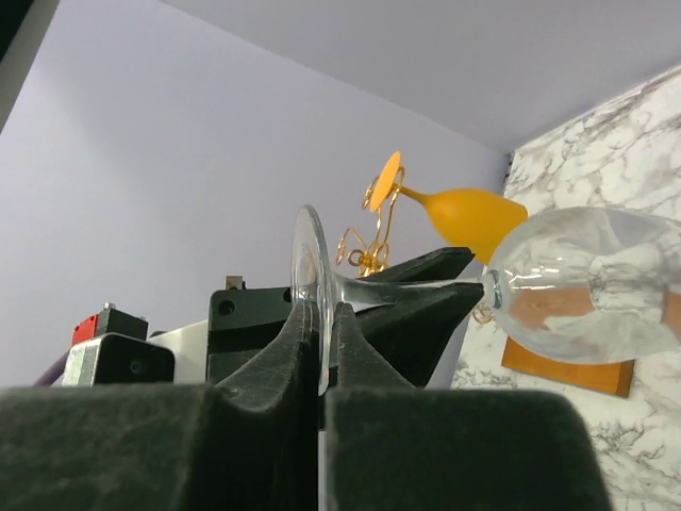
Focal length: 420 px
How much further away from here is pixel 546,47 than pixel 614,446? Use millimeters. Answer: 150 mm
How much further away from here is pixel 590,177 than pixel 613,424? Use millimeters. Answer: 176 mm
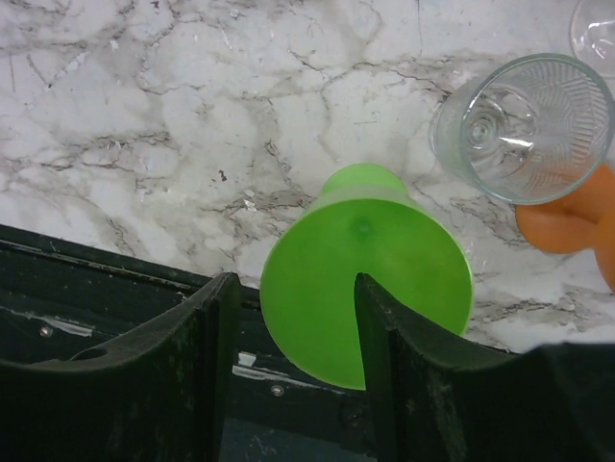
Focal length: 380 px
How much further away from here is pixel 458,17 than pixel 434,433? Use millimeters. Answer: 203 mm
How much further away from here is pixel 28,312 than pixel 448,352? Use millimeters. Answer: 300 mm
